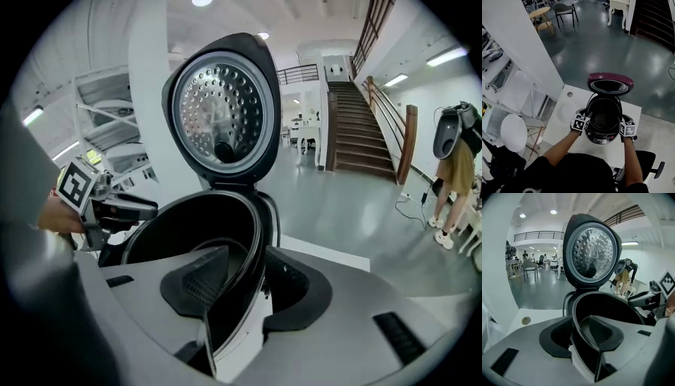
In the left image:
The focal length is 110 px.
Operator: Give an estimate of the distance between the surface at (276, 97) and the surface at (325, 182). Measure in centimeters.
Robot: 186.2 cm
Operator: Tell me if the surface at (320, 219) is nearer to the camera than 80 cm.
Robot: no
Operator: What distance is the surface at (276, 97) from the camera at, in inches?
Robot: 4.6 in
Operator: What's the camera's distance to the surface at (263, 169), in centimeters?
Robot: 19.3 cm
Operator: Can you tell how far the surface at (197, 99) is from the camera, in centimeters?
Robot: 17.2 cm
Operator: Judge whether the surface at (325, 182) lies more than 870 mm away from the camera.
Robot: yes
